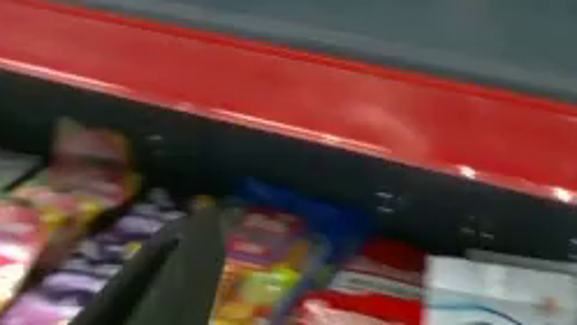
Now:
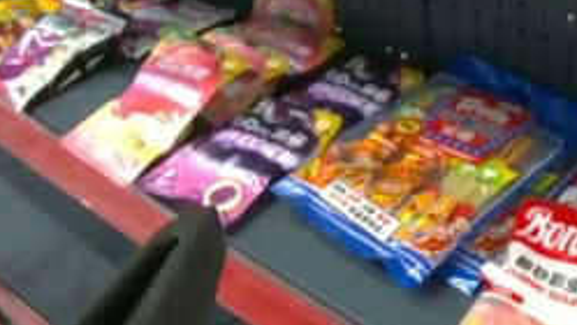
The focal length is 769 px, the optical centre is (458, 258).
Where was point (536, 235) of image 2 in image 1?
[315, 321]
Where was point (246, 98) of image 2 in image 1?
[67, 242]
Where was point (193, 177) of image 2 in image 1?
[38, 321]
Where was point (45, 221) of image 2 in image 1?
out of view
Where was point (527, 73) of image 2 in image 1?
[297, 183]
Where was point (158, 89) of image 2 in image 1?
out of view
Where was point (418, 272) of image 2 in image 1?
out of view
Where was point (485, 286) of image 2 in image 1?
out of view
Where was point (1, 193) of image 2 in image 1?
out of view
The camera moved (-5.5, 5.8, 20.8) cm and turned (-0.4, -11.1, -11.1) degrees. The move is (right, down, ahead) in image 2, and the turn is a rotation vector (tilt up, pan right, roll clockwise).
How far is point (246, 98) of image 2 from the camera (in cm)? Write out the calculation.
Same point in image 1: (67, 242)
Lens distortion: small
Without the rotation = (67, 242) rotated by (0.4, 11.1, 11.1) degrees = (249, 182)
Shift in y = 182 - 98 = 84 px
Pixels from centre = 182 - 258 = -76 px
Depth = (focal length * move down - pixels from centre * move ahead) / shift = (769 * 5.8 - (-76) * 20.8) / 84 = (4460.2 - (-1580.8)) / 84 = 6041 / 84 = 71.9 cm
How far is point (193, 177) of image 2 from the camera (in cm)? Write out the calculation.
Same point in image 1: (38, 321)
Lens distortion: small
Without the rotation = (38, 321) rotated by (0.4, 11.1, 11.1) degrees = (211, 249)
Shift in y = 249 - 177 = 72 px
Pixels from centre = 249 - 258 = -9 px
Depth = (focal length * move down - pixels from centre * move ahead) / shift = (769 * 5.8 - (-9) * 20.8) / 72 = (4460.2 - (-187.2)) / 72 = 4647.4 / 72 = 64.5 cm
